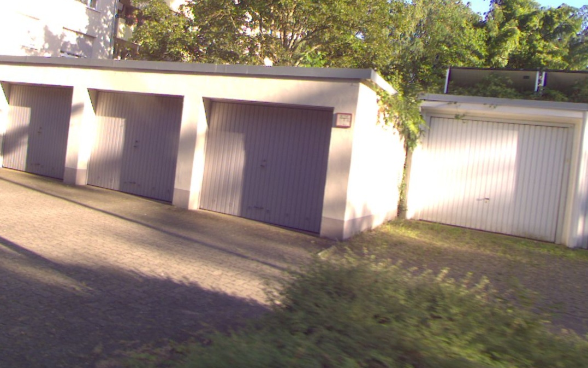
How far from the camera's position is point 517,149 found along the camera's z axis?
35.4 feet

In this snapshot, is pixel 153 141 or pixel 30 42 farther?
pixel 30 42

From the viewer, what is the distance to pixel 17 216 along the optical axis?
23.2 ft

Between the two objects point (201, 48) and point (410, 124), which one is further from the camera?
point (201, 48)

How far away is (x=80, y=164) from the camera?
10566 mm

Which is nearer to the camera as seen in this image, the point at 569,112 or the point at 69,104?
the point at 569,112

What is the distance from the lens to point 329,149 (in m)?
8.54

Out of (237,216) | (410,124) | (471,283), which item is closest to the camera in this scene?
(471,283)

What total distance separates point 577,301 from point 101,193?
7.68 m

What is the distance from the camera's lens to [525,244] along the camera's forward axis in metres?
10.0

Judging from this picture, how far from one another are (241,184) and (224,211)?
581 mm

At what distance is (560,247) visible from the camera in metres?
10.1

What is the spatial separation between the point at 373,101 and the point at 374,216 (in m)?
2.02

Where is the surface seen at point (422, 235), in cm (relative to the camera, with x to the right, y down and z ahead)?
(220, 86, 965)

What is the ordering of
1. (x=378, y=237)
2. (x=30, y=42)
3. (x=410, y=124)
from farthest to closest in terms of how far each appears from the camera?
(x=30, y=42) → (x=410, y=124) → (x=378, y=237)

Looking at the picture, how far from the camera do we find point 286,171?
348 inches

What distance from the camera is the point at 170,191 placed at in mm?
9872

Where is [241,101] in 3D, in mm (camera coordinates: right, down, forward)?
(-908, -1363, 9176)

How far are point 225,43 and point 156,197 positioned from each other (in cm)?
708

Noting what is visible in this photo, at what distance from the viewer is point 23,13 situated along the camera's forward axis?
23.9m

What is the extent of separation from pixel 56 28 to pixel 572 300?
25.8 meters

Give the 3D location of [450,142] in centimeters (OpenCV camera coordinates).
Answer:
(316, -83, 1126)

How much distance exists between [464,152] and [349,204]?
4025 millimetres
